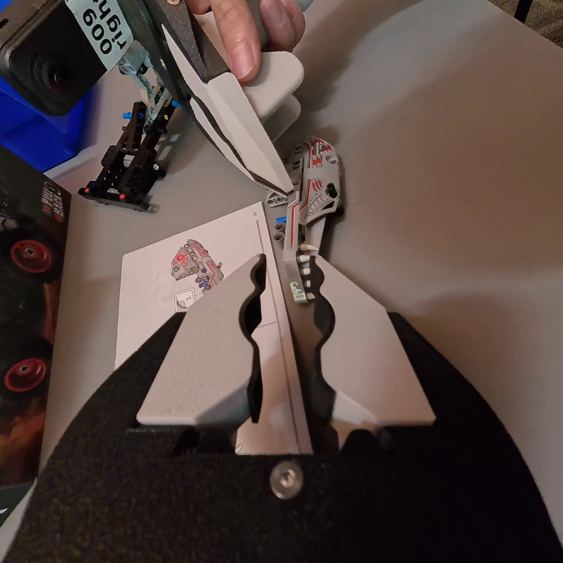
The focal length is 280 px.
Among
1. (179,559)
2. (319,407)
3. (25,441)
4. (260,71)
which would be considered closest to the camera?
(179,559)

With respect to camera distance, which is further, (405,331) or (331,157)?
(331,157)

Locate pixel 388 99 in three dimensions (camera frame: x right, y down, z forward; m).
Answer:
(0.085, -0.143, 0.222)

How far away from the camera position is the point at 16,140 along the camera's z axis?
30.2 centimetres

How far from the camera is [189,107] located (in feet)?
0.669

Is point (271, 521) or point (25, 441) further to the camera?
point (25, 441)

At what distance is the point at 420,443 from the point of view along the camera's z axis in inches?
2.26

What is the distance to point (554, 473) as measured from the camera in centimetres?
10.8

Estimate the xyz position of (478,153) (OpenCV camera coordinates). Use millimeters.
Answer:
(127, -82, 178)

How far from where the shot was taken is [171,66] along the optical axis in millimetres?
177

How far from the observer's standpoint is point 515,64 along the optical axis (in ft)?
0.652

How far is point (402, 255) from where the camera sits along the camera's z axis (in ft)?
0.545

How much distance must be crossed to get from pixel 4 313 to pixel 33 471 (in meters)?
0.106

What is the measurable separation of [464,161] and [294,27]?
0.452ft

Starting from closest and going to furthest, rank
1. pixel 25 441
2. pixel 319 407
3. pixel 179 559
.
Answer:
pixel 179 559 → pixel 319 407 → pixel 25 441

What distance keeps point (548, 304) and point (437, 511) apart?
5.50 inches

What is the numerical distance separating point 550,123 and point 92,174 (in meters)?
0.396

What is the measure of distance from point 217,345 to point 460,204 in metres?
0.167

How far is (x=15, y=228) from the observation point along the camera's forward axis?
0.756 ft

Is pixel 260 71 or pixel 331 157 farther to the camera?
pixel 331 157

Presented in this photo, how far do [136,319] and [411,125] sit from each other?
246 mm

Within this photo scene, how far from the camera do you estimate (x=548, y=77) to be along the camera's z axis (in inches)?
7.30

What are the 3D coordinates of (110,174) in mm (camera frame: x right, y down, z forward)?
(-155, -97, 262)
